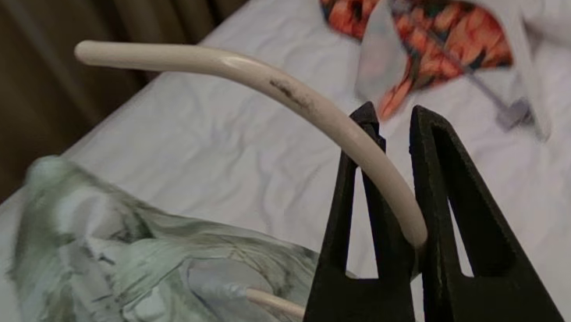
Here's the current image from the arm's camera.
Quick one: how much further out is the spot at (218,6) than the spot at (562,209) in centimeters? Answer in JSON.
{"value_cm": 98.6}
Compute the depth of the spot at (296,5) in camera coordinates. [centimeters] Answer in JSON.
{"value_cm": 99.6}
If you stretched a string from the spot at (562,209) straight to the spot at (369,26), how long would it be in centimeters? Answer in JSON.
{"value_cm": 44.7}
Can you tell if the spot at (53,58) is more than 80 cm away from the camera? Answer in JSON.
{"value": true}
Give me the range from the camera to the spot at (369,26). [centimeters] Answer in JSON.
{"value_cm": 86.6}
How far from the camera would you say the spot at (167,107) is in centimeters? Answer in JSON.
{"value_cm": 89.2}
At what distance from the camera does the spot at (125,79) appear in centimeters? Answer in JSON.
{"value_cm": 157.1}
